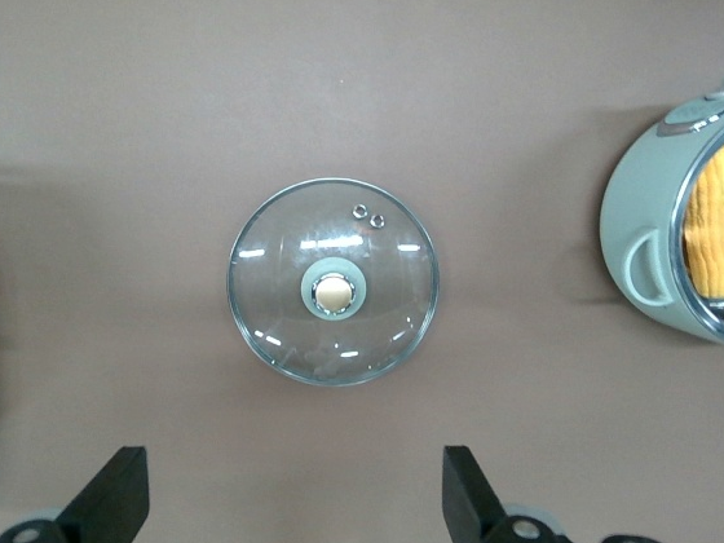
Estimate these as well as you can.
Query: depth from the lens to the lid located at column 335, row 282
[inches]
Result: 21.3 inches.
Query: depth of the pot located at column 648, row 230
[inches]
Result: 17.6 inches.
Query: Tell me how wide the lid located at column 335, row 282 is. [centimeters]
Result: I'd say 23.6 centimeters.
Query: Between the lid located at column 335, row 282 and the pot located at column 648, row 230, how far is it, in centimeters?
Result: That's roughly 30.0 centimeters.
